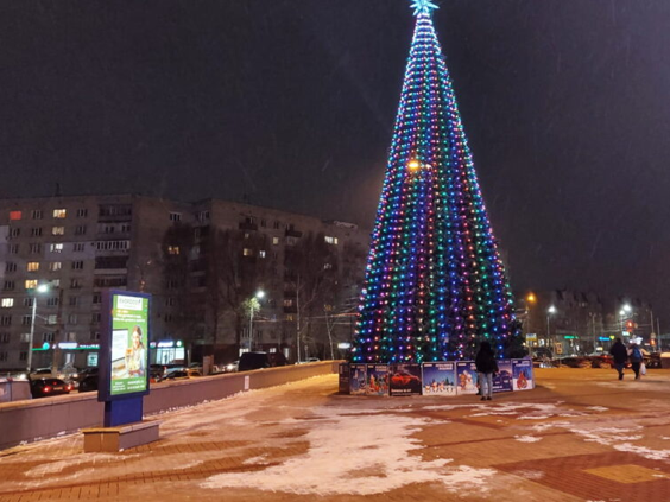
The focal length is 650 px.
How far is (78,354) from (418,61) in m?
62.6

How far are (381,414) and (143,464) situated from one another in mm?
6824

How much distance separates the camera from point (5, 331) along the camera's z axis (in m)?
78.5

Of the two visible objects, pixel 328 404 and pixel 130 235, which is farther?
pixel 130 235

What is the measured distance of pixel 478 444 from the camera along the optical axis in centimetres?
1041

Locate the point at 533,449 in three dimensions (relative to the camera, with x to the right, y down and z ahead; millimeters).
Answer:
(3015, 3008, 9726)

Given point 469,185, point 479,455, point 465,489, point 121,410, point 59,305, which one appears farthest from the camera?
point 59,305

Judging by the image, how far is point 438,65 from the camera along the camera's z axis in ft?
78.4

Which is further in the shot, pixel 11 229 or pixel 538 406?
pixel 11 229

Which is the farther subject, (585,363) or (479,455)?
(585,363)

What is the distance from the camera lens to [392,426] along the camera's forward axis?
43.2 feet

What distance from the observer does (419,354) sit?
23.1 metres

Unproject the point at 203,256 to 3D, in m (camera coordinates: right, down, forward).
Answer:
(-14.55, 0.61, 75.08)

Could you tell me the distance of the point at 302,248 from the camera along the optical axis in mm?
62633

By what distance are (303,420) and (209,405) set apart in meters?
6.89

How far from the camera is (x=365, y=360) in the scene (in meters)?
23.9

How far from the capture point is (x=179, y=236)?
229 ft

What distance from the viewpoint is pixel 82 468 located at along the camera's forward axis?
10.0m

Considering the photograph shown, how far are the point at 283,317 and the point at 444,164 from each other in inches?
2211

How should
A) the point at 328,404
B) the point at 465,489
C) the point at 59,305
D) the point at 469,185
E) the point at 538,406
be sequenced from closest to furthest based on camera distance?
1. the point at 465,489
2. the point at 538,406
3. the point at 328,404
4. the point at 469,185
5. the point at 59,305

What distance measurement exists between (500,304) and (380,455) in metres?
14.2

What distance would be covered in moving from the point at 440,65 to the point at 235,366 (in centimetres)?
3383

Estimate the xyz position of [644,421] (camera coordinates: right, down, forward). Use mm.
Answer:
(6075, 3373, 12372)
